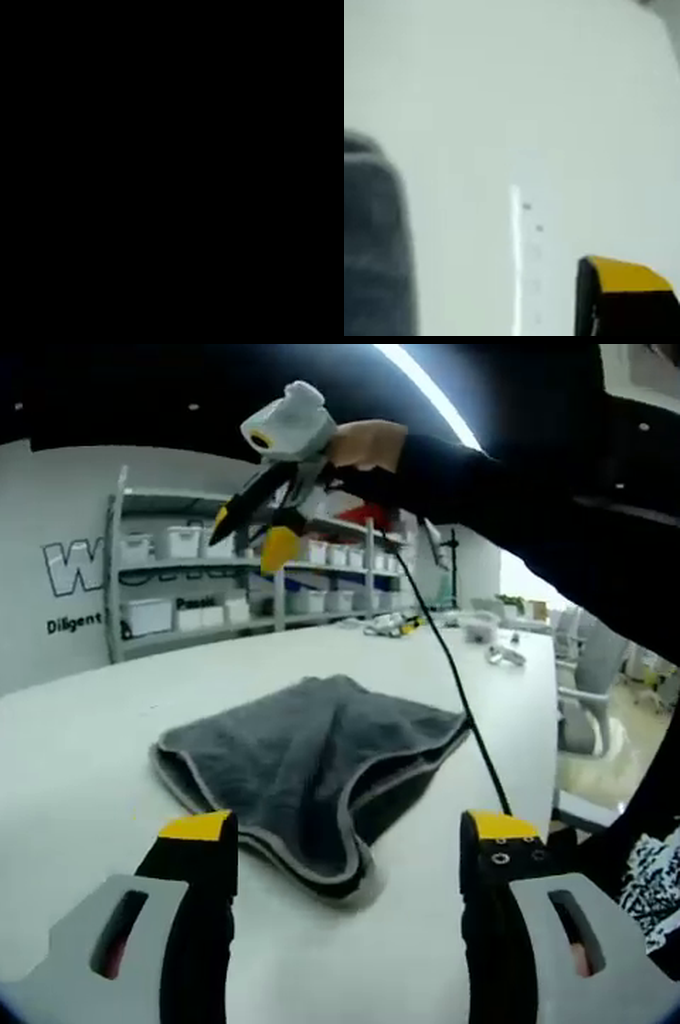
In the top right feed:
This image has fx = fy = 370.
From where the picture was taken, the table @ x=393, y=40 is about 37.7 cm away.
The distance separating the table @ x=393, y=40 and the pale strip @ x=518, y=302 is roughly 33.6 cm.
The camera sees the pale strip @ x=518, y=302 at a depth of 42.2 cm.
